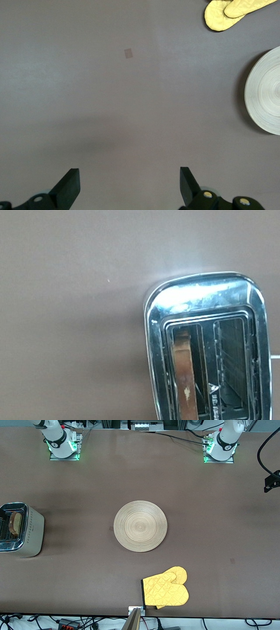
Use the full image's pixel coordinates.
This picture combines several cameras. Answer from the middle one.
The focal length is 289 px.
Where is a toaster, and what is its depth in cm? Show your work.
Pixel: (158, 350)
Edges: (150, 372), (270, 360)
Span in pixels = sqrt((270 - 150)^2 + (372 - 360)^2) = 121 px
True span ≈ 15.6 cm
Distance = focal length * true span / span in pixels = 289 * 15.6 / 121 = 37.3 cm
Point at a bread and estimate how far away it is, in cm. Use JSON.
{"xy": [185, 380], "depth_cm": 32.0}
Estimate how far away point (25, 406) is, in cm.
56.6
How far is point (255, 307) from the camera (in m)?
0.354
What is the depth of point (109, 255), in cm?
51.8
